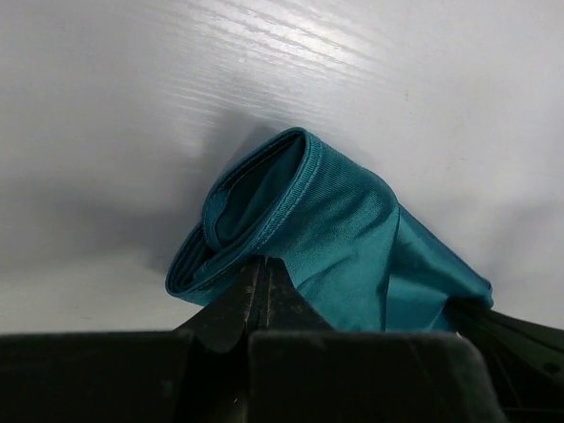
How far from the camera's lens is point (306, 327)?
3.07 inches

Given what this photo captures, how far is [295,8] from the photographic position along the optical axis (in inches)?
5.21

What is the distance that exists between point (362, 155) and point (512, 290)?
27.3cm

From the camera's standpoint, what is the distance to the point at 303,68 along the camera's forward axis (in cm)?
14.5

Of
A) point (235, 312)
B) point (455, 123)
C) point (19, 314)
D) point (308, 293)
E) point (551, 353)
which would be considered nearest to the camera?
point (235, 312)

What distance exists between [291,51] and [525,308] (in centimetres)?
39.8

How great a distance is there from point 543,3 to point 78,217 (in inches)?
9.38

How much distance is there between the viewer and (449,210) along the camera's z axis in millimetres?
238

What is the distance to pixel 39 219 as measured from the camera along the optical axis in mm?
124

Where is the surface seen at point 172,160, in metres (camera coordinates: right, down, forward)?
(-0.040, -0.018, 0.136)

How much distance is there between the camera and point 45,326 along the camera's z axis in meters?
0.142

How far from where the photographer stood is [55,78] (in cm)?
10.8

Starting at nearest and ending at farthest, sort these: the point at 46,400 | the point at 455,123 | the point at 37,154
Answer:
the point at 46,400
the point at 37,154
the point at 455,123

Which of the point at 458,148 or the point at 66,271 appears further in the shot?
the point at 458,148

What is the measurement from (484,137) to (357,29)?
118mm

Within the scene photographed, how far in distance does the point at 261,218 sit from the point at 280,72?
2.16 inches

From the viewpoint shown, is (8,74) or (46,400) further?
(8,74)

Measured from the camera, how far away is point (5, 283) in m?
0.128

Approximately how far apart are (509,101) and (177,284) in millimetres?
207

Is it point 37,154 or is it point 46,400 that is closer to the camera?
point 46,400

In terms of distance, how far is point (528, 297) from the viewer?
0.383 m

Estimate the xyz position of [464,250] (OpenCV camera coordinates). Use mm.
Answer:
(133, 29, 271)

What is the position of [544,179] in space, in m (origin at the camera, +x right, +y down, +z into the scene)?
(0.197, -0.024, 0.279)
